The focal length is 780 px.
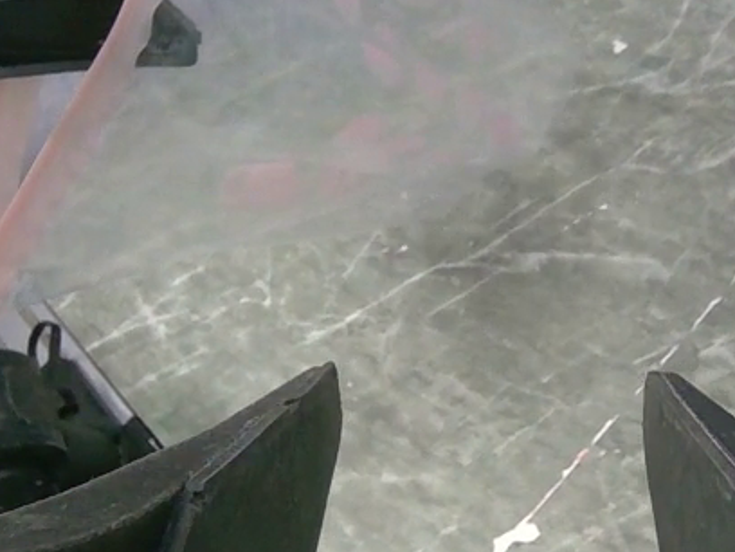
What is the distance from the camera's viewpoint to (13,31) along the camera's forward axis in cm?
26.1

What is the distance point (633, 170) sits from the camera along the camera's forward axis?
0.52 metres

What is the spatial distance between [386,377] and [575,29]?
11.83 inches

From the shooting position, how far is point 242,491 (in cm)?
10.1

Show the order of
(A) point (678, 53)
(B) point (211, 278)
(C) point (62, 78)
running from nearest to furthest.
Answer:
(C) point (62, 78) → (A) point (678, 53) → (B) point (211, 278)

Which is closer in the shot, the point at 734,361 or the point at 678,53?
the point at 734,361

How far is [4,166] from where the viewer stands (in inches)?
10.90

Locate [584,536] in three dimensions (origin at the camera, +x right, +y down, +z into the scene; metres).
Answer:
(0.126, 0.152, 0.437)

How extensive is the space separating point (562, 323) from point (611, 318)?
32mm

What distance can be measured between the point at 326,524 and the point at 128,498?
43.2 centimetres

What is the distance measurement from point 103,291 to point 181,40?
39.5 centimetres

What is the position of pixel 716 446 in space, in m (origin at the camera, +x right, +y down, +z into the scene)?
(0.044, 0.022, 0.092)

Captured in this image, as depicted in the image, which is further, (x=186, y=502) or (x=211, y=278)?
(x=211, y=278)

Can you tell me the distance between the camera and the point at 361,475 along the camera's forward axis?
0.51m

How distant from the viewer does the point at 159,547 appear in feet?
0.27

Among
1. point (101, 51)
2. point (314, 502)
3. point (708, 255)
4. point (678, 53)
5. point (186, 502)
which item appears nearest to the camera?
point (186, 502)

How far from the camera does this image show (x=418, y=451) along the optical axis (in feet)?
1.63

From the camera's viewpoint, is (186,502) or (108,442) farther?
(108,442)

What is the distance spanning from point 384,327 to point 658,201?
0.672 ft

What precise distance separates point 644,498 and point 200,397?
30.9 cm

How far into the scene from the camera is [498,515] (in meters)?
0.46

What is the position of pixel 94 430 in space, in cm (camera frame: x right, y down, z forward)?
(-17.5, 10.2, 55.6)

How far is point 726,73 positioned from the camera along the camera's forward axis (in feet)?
1.71
